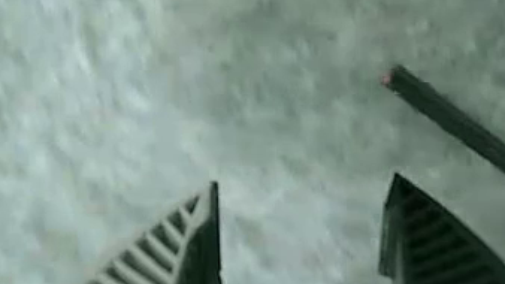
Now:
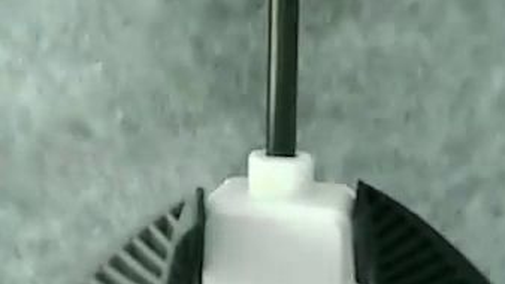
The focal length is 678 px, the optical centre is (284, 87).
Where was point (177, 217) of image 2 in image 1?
on the gripper
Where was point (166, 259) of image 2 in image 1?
on the gripper
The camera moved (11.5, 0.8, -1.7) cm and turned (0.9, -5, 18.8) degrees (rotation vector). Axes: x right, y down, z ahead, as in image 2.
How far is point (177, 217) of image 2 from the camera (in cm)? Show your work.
In image 1: it moves with the camera, so can't triangulate
Estimated depth ~ 11.2 cm
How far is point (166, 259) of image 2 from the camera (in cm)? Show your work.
In image 1: it moves with the camera, so can't triangulate
Estimated depth ~ 9.9 cm
